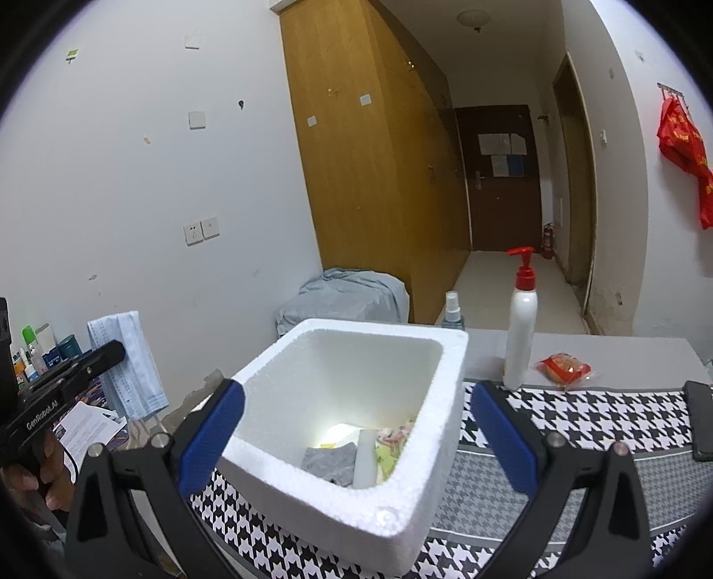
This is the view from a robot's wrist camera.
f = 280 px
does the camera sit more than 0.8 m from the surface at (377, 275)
Yep.
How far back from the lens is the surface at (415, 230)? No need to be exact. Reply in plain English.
That's 1.5 m.
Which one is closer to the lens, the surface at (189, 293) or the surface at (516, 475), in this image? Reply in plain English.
The surface at (516, 475) sits closer.
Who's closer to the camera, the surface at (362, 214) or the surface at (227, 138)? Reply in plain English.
I'd say the surface at (227, 138).
